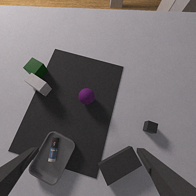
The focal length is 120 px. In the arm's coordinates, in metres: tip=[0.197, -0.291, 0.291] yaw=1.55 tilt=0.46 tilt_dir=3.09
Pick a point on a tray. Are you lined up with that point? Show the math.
Tray: pixel (53, 168)
Where the gripper would land: (90, 139)
Gap right in the image: about -0.114 m
Gap up in the image: about -0.085 m
Image right, in the arm's axes = (cos(yaw), sin(yaw)) = (cos(1.55), sin(1.55)) = (0.021, 1.000)
Image up, in the arm's axes = (-sin(yaw), cos(yaw)) = (-1.000, 0.021)
Move = gap right * image right + gap up * image up = -0.114 * (0.021, 1.000) + (-0.085) * (-1.000, 0.021) = (0.083, -0.116) m
New position = tip + move = (0.197, -0.291) + (0.083, -0.116) = (0.280, -0.407) m
Length of the move = sqrt(0.083^2 + (-0.116)^2) = 0.143 m
Lined up (within 0.02 m)? 0.143 >= 0.02, so no
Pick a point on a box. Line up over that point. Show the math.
Box: pixel (38, 84)
Where the gripper would land: (90, 139)
Gap right in the image: about -0.177 m
Gap up in the image: about 0.172 m
Image right, in the arm's axes = (cos(yaw), sin(yaw)) = (cos(1.55), sin(1.55)) = (0.021, 1.000)
Image up, in the arm's axes = (-sin(yaw), cos(yaw)) = (-1.000, 0.021)
Move = gap right * image right + gap up * image up = -0.177 * (0.021, 1.000) + 0.172 * (-1.000, 0.021) = (-0.176, -0.173) m
New position = tip + move = (0.197, -0.291) + (-0.176, -0.173) = (0.021, -0.464) m
Length of the move = sqrt((-0.176)^2 + (-0.173)^2) = 0.247 m
Already lined up (within 0.02 m)? 0.247 >= 0.02, so no
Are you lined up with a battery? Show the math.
Battery: pixel (53, 149)
Where the gripper would land: (90, 139)
Gap right in the image: about -0.113 m
Gap up in the image: about -0.030 m
Image right, in the arm's axes = (cos(yaw), sin(yaw)) = (cos(1.55), sin(1.55)) = (0.021, 1.000)
Image up, in the arm's axes = (-sin(yaw), cos(yaw)) = (-1.000, 0.021)
Move = gap right * image right + gap up * image up = -0.113 * (0.021, 1.000) + (-0.030) * (-1.000, 0.021) = (0.028, -0.114) m
New position = tip + move = (0.197, -0.291) + (0.028, -0.114) = (0.225, -0.405) m
Length of the move = sqrt(0.028^2 + (-0.114)^2) = 0.117 m
Lined up (within 0.02 m)? 0.117 >= 0.02, so no
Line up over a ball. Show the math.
Ball: pixel (86, 96)
Where the gripper would land: (90, 139)
Gap right in the image: about -0.015 m
Gap up in the image: about 0.135 m
Image right, in the arm's axes = (cos(yaw), sin(yaw)) = (cos(1.55), sin(1.55)) = (0.021, 1.000)
Image up, in the arm's axes = (-sin(yaw), cos(yaw)) = (-1.000, 0.021)
Move = gap right * image right + gap up * image up = -0.015 * (0.021, 1.000) + 0.135 * (-1.000, 0.021) = (-0.135, -0.012) m
New position = tip + move = (0.197, -0.291) + (-0.135, -0.012) = (0.062, -0.303) m
Length of the move = sqrt((-0.135)^2 + (-0.012)^2) = 0.136 m
Already lined up (within 0.02 m)? 0.136 >= 0.02, so no
